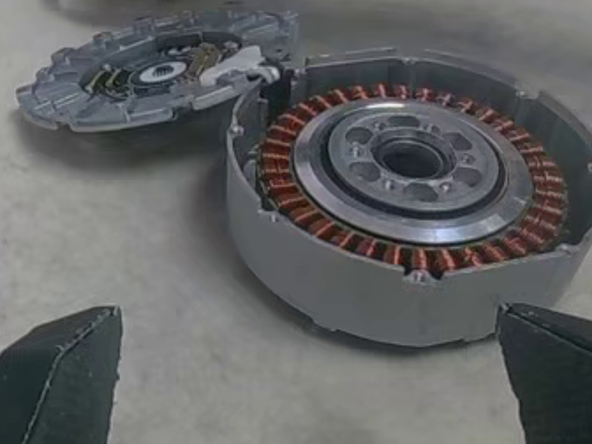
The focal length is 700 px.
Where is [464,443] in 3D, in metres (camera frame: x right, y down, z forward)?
(0.034, 0.045, 0.141)

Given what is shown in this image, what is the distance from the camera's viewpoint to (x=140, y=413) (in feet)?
0.452

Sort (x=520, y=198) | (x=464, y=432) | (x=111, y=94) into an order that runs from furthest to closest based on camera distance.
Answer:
(x=111, y=94)
(x=520, y=198)
(x=464, y=432)

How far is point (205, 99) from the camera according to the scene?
0.584ft

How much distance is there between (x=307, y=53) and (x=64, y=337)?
185mm

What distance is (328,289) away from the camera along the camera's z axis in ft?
0.481

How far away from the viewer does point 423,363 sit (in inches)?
6.11

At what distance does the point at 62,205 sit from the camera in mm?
179

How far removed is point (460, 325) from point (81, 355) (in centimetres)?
9.0

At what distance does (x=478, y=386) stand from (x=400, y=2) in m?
0.178

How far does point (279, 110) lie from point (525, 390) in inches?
4.57

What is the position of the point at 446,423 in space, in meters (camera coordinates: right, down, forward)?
(0.031, 0.042, 0.144)

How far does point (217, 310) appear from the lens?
0.159 meters

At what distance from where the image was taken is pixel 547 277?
15.0cm

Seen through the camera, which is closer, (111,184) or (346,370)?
(346,370)

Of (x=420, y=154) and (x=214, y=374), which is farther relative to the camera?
(x=420, y=154)

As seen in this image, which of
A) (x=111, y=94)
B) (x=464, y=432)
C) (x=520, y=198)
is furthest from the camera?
(x=111, y=94)

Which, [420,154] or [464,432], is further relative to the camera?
[420,154]

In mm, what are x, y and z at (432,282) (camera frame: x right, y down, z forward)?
(27, 12, 140)

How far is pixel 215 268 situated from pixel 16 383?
0.324ft

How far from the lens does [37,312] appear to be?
15.2 centimetres

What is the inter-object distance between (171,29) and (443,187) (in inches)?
4.35

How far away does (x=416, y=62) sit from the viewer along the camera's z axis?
7.92 inches
